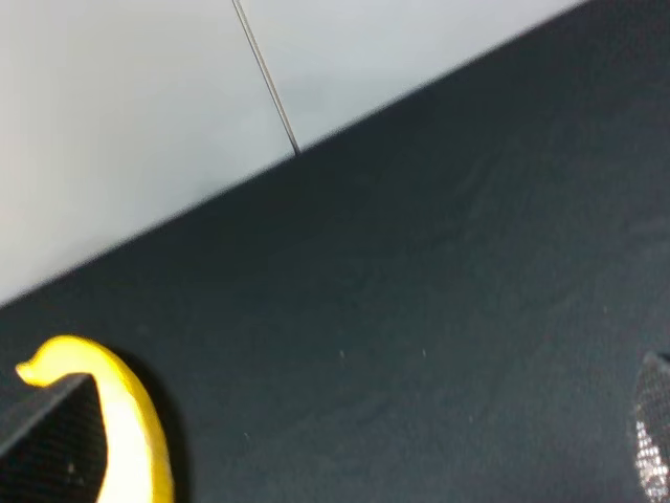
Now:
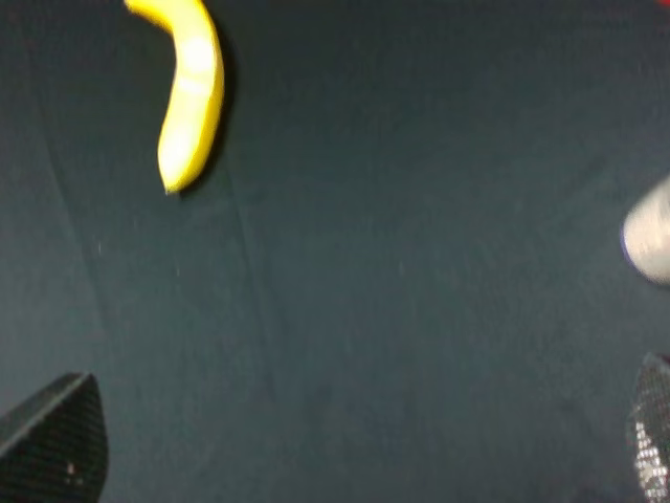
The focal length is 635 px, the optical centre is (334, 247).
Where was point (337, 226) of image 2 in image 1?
out of view
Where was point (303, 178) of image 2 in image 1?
out of view
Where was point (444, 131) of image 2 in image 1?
[519, 467]
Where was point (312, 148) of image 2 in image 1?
out of view
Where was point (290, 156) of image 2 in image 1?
out of view
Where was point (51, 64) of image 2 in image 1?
out of view
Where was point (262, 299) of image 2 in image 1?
out of view
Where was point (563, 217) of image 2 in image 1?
out of view
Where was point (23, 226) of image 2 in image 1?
out of view
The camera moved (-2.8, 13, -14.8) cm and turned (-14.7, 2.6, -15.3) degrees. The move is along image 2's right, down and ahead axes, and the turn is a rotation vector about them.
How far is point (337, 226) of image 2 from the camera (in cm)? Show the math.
In image 1: out of view, so can't triangulate
Estimated depth ≈ 46.7 cm
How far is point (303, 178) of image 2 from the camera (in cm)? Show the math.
In image 1: out of view, so can't triangulate
Estimated depth ≈ 48.0 cm
